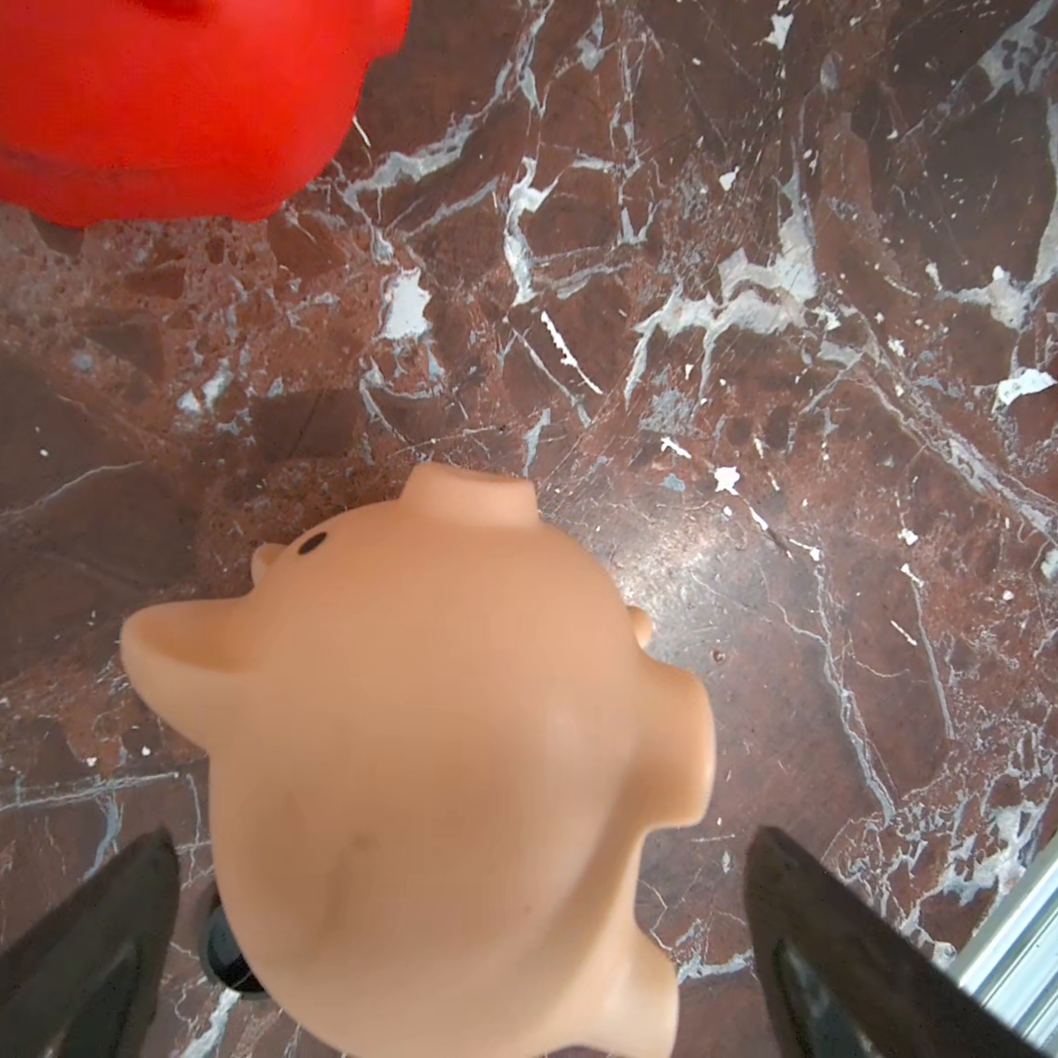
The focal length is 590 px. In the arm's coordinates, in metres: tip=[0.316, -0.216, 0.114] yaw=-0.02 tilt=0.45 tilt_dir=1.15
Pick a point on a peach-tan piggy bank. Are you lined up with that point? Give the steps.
Peach-tan piggy bank: pixel (435, 714)
Going straight down, the gripper lands at: (453, 846)
Offset right in the picture ≈ -0.002 m
Offset up in the picture ≈ 0.020 m
Picture right, in the arm's axes = (cos(yaw), sin(yaw)) = (cos(-0.02), sin(-0.02)) = (1.000, -0.020)
Picture up, in the arm's axes = (-sin(yaw), cos(yaw)) = (0.020, 1.000)
Move = offset right × picture right + offset up × picture up = -0.002 × (1.000, -0.020) + 0.020 × (0.020, 1.000) = (-0.002, 0.020) m
Target = tip + move = (0.316, -0.216) + (-0.002, 0.020) = (0.314, -0.196) m
Distance to move = √((-0.002)² + 0.020²) = 0.02010 m
Lined up (within 0.02 m)? 0.02010 ≥ 0.02, so no
